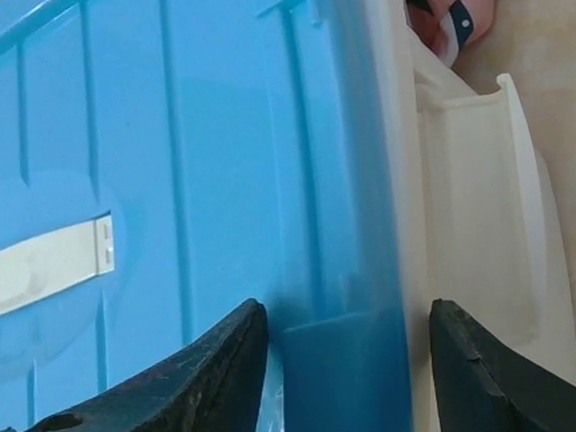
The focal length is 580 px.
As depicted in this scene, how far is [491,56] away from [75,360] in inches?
11.37

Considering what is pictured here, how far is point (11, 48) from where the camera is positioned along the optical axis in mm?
253

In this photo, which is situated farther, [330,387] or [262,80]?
[262,80]

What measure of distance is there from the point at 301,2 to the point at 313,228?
60 millimetres

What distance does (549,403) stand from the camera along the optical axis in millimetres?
75

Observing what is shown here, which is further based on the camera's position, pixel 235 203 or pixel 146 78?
pixel 146 78

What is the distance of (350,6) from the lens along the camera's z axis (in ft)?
0.505

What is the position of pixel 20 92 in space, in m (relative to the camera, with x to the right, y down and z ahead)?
(-0.104, -0.049, 0.245)

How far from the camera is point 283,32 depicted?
15.2 centimetres

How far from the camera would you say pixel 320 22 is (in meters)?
0.148

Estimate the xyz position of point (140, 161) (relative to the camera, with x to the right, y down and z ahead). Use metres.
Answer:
(-0.047, -0.018, 0.197)

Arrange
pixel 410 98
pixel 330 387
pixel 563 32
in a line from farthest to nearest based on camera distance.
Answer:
pixel 563 32 > pixel 410 98 > pixel 330 387

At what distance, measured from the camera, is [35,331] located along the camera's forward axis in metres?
0.225

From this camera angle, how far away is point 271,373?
0.476 feet

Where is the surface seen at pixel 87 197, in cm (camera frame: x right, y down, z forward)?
(-6.9, -0.6, 21.3)

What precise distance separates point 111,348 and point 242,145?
0.270ft

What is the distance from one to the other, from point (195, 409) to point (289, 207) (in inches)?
2.66

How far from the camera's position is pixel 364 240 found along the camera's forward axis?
0.135 meters

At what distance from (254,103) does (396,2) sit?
0.162ft

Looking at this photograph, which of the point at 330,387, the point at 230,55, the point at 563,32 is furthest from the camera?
the point at 563,32

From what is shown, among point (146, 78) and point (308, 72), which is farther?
point (146, 78)

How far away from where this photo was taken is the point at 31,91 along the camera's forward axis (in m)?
0.241

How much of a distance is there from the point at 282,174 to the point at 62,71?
0.406 ft
